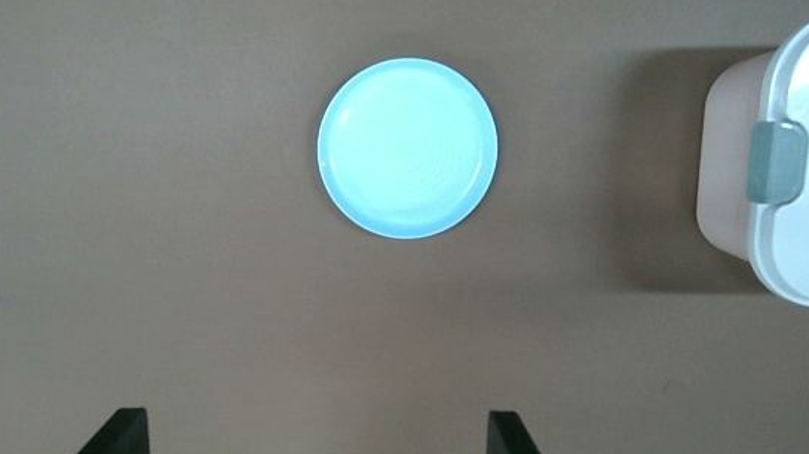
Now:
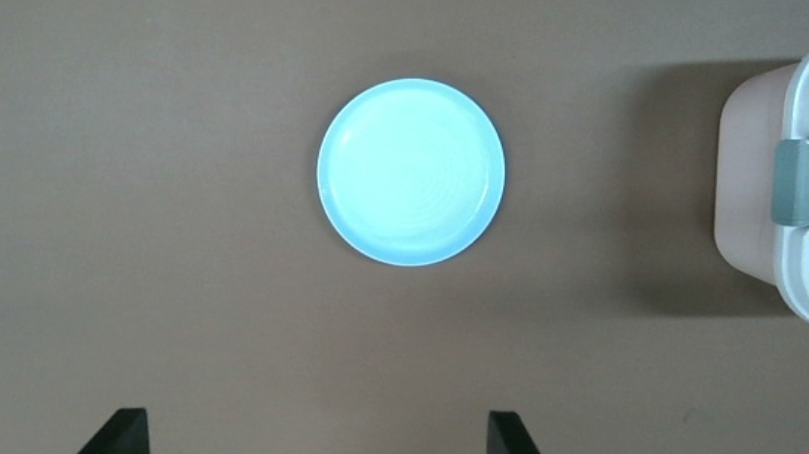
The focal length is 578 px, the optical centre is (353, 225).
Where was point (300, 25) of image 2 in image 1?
[304, 5]
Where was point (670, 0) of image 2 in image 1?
out of view
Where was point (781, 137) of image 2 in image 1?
[758, 119]
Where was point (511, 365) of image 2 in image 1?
[500, 335]
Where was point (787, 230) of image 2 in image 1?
[760, 208]
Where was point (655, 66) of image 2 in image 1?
[645, 50]
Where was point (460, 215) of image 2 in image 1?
[454, 191]
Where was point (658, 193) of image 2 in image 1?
[644, 173]
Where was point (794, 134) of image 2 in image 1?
[770, 116]
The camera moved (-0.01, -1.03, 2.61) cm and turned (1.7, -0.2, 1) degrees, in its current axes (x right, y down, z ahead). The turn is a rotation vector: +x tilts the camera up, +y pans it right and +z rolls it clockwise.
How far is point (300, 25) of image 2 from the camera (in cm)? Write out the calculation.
In image 1: (304, 5)
Lens distortion: small
Without the rotation = (304, 5) rotated by (-1.7, 0.2, -1) degrees = (303, 25)
Shift in x = 303 - 300 = 3 px, too small to triangulate
Depth ≈ 57.6 cm
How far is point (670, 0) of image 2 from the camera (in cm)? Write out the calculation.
In image 1: out of view, so can't triangulate
Depth ≈ 55.8 cm
